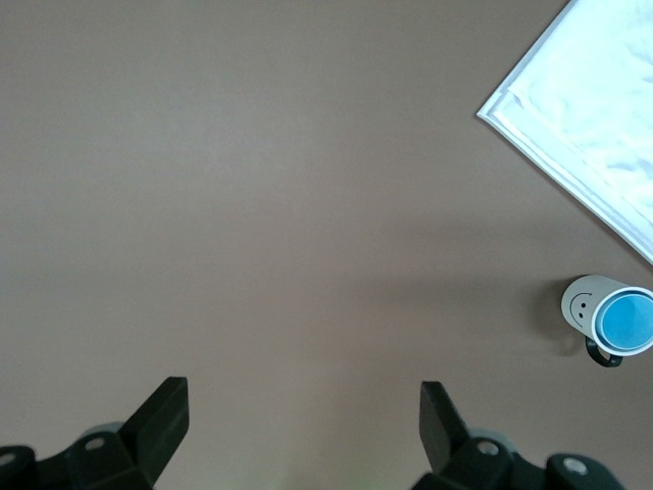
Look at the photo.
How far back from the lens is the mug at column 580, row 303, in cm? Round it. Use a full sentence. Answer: The photo places the mug at column 580, row 303 at a depth of 56 centimeters.
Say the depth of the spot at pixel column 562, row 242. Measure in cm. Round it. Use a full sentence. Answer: The distance from the camera to the spot at pixel column 562, row 242 is 58 centimeters.
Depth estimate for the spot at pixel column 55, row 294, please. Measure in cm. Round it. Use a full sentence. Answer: The distance from the camera to the spot at pixel column 55, row 294 comes out to 60 centimeters.
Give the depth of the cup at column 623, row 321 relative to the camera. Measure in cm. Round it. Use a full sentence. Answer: In camera coordinates, the cup at column 623, row 321 has a depth of 52 centimeters.
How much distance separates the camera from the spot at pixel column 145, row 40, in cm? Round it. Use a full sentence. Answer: From the lens, the spot at pixel column 145, row 40 is about 54 centimeters away.
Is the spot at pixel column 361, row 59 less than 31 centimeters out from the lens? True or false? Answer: False.
